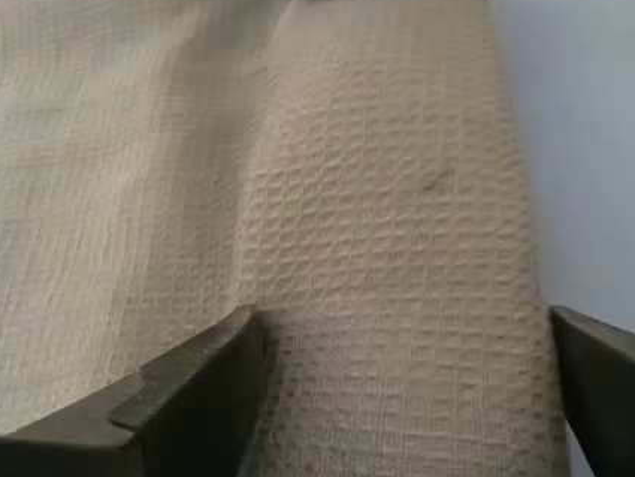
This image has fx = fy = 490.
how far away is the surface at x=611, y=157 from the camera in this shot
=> 0.137 m
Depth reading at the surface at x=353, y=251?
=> 0.109 m
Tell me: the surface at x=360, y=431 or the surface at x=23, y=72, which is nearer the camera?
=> the surface at x=360, y=431
